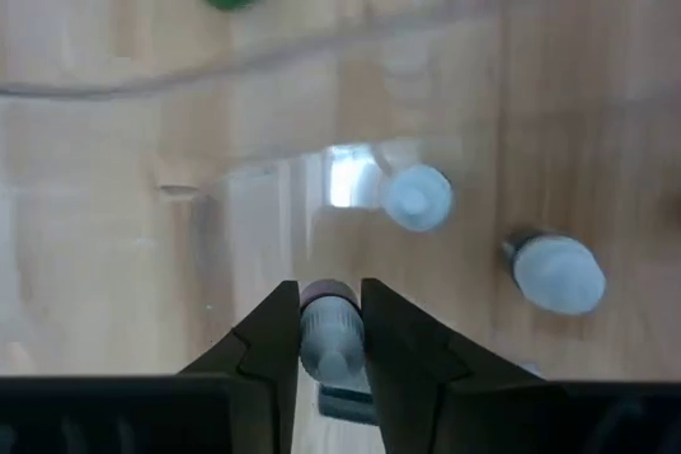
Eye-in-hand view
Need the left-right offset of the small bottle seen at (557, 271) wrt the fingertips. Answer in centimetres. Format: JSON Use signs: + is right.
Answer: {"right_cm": 5.2}
